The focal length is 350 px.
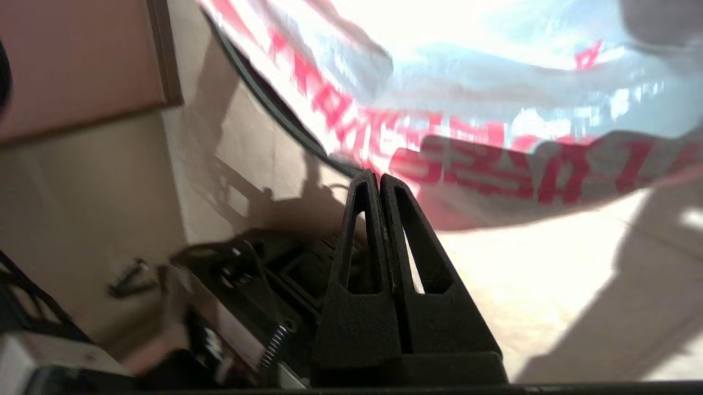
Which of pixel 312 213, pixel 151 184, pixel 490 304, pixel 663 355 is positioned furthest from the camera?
pixel 151 184

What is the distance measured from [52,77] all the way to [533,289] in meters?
0.84

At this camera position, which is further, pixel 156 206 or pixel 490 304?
pixel 156 206

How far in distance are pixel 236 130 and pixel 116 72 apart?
0.24 metres

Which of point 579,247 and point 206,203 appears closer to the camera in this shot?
point 579,247

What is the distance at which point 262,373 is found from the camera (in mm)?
437

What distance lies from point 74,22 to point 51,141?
0.24m

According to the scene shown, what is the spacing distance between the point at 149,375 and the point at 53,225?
1.835 ft

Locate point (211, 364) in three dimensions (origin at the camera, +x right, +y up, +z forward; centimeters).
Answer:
(-20.7, -24.5, 52.0)

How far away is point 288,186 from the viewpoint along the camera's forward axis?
0.69m

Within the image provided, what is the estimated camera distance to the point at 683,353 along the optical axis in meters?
0.37

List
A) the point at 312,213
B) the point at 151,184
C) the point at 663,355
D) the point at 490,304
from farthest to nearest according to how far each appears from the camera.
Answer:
the point at 151,184
the point at 312,213
the point at 490,304
the point at 663,355

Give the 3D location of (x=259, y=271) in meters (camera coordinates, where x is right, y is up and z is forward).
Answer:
(-0.125, -0.099, 0.478)

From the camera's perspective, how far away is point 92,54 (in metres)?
0.63

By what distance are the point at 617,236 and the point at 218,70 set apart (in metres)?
0.69

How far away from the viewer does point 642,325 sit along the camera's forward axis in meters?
0.39

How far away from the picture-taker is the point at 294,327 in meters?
0.42

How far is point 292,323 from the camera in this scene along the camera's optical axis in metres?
0.42

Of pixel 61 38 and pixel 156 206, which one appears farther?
pixel 156 206

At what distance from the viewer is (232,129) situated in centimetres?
73.0

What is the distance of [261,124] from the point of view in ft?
2.19

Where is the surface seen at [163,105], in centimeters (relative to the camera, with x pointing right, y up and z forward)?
(-39.7, 19.6, 74.6)

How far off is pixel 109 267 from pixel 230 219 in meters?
0.38
